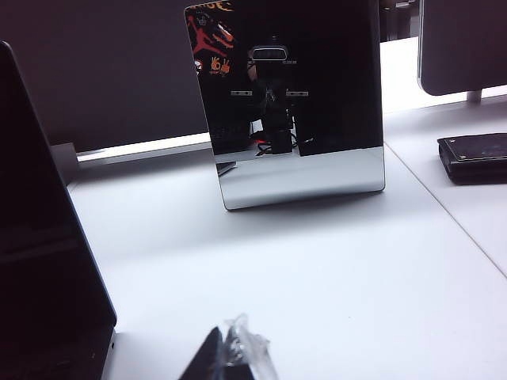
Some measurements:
Input: Robot, how far are your fingertips from the laptop lid at (40, 238)?
Output: 199 millimetres
Input: what's the forward distance to the black flat case at (475, 154) from the fingertips along the tool axis
Output: 327 millimetres
Input: Does the end effector need a leftward or rightward shift to align with the black flat case at (475, 154)?
Output: right
